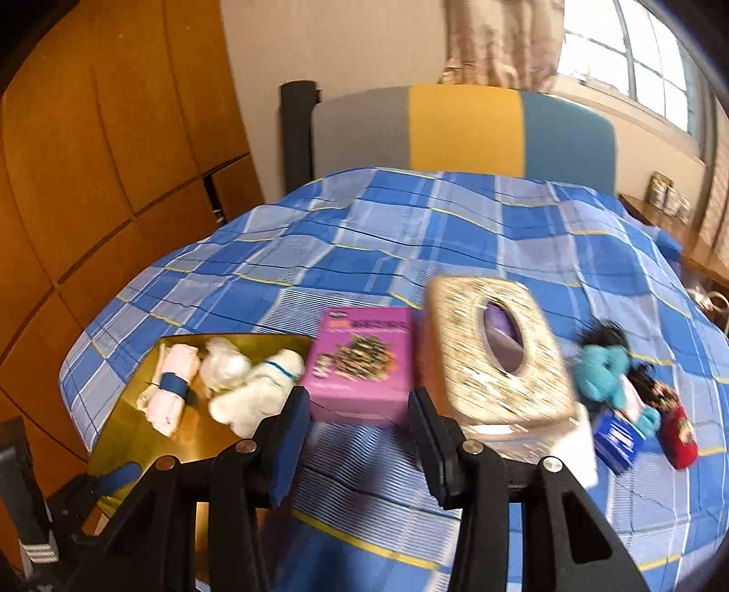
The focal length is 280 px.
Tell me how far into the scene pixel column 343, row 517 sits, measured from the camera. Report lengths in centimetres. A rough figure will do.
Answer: 20
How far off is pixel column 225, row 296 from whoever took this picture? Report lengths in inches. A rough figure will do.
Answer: 19
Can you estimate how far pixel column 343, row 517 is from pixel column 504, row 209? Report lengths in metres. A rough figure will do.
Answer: 0.74
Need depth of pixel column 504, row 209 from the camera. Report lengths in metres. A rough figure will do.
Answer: 0.63
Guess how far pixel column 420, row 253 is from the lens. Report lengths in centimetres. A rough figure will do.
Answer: 54
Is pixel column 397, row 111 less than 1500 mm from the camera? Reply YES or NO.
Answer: YES
